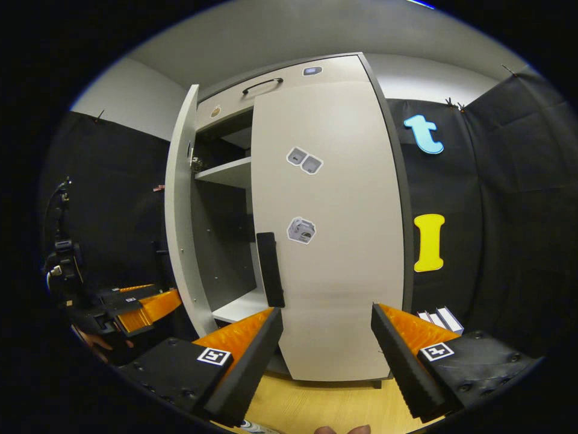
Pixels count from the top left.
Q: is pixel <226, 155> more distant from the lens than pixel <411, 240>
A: yes
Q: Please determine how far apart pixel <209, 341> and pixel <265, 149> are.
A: Pixel <265, 149> lies at a distance from pixel <209, 341> of about 13.5 in.
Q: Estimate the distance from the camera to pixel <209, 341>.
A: As far as I can tell, pixel <209, 341> is 3.4 in from the camera.
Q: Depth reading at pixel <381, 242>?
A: In camera coordinates, pixel <381, 242> has a depth of 10.9 in.
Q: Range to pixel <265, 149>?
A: From the lens, pixel <265, 149> is about 13.6 in away.
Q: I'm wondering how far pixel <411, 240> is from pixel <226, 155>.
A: The distance from pixel <226, 155> to pixel <411, 240> is 24.5 in.
